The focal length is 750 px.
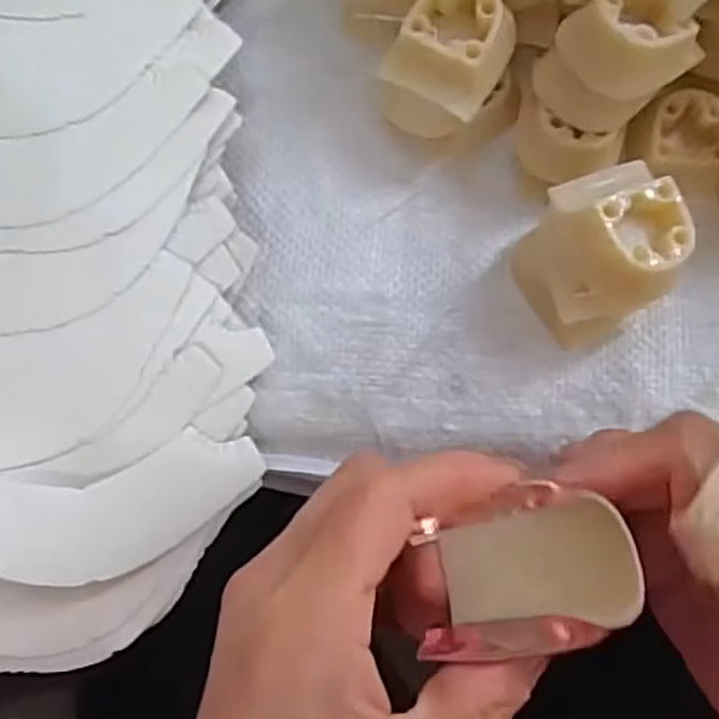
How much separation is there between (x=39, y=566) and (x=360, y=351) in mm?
128

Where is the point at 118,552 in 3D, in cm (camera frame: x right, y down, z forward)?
(-8.0, 6.4, 25.1)

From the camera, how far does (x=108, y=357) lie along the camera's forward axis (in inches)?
9.97

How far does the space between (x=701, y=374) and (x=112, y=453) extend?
211 mm

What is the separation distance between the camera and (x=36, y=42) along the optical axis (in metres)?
0.265

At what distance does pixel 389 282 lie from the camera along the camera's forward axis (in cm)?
27.8

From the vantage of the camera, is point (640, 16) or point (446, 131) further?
point (446, 131)

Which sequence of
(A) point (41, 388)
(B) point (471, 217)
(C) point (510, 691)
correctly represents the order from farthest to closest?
(B) point (471, 217) > (A) point (41, 388) > (C) point (510, 691)

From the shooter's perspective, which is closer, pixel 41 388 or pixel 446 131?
pixel 41 388

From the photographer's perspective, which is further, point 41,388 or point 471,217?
point 471,217

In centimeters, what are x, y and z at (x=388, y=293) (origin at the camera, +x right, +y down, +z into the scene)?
(1.1, -2.4, 27.7)

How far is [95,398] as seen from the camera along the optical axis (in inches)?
9.89

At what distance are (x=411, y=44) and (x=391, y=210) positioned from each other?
2.30 inches

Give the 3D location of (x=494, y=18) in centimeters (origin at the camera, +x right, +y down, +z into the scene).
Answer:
(4.6, -11.6, 25.6)

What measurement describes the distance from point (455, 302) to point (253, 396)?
82 mm

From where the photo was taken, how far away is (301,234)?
28.2 centimetres

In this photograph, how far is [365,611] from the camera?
0.174 m

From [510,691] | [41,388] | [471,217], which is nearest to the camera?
[510,691]

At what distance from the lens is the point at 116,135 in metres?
0.265

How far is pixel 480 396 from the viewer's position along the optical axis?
0.887 feet

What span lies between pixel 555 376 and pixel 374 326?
6.9 centimetres

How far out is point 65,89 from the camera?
0.264 meters

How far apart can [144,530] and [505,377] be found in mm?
137
